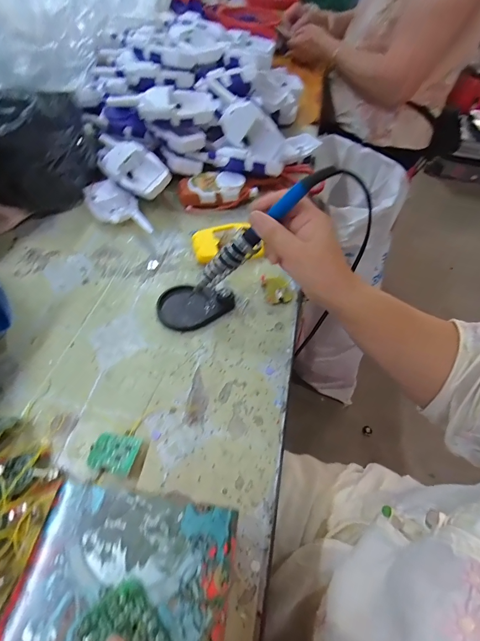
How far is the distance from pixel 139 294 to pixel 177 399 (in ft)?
0.50

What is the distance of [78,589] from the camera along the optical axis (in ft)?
0.62

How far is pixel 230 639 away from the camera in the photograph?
0.807ft

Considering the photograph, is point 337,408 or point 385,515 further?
point 337,408

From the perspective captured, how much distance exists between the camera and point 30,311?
1.331 ft

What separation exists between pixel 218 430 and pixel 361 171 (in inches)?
32.44

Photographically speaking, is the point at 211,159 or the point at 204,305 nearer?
the point at 204,305

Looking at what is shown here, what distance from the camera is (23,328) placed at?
388mm

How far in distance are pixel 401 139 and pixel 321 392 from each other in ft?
2.50

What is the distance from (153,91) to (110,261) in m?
0.27

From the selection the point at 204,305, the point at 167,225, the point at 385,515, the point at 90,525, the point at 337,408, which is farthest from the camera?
the point at 337,408

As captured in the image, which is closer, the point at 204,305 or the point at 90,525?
the point at 90,525

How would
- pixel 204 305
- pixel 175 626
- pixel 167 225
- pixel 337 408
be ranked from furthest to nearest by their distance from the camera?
pixel 337 408
pixel 167 225
pixel 204 305
pixel 175 626

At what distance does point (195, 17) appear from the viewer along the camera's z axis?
64.0 cm

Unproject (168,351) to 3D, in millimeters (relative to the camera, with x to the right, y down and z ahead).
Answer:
(-81, 35, 386)

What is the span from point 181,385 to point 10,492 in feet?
0.55

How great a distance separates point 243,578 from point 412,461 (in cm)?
90.8

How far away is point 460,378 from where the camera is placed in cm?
32.6

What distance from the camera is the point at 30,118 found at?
42.2cm

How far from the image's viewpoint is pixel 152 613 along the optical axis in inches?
7.15

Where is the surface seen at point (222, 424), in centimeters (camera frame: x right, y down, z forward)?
(-1.7, 10.4, 33.6)

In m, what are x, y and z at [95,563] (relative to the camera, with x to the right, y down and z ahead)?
(-0.083, 0.140, 0.195)

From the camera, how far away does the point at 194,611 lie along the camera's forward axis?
0.18 meters
